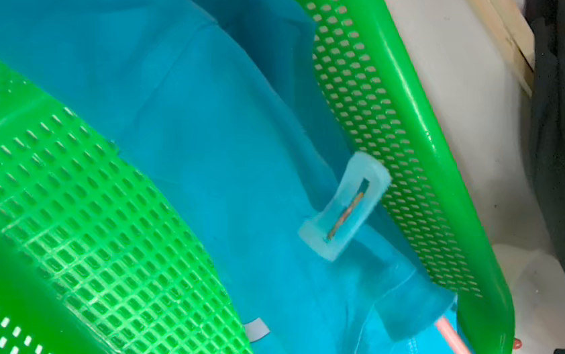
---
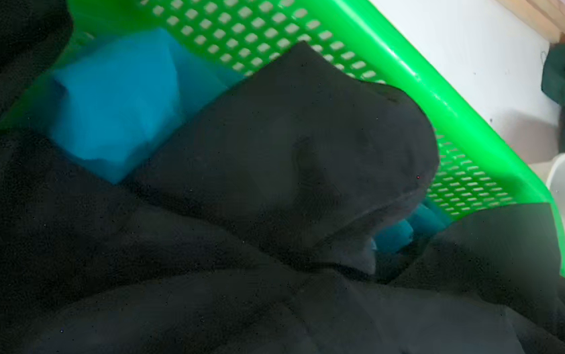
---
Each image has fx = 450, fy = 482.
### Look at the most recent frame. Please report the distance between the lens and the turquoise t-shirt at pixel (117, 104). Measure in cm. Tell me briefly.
17.6 cm.

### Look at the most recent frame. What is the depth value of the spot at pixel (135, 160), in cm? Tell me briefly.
I'd say 18.1 cm.

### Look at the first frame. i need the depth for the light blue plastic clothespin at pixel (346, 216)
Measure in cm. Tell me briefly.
Estimated at 17.2 cm.

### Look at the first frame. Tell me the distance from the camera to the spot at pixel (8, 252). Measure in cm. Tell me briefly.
It's about 28.9 cm away.

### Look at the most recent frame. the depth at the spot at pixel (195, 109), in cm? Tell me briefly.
It's roughly 18.6 cm from the lens.

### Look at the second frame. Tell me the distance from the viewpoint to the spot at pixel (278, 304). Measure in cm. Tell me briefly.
I'd say 14.5 cm.

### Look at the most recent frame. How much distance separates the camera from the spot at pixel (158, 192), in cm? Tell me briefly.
Around 17.7 cm.

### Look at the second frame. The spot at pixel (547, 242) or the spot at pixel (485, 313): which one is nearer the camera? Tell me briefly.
It looks like the spot at pixel (485, 313) is nearer.

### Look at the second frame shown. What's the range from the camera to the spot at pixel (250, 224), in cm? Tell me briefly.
Depth: 17.4 cm.

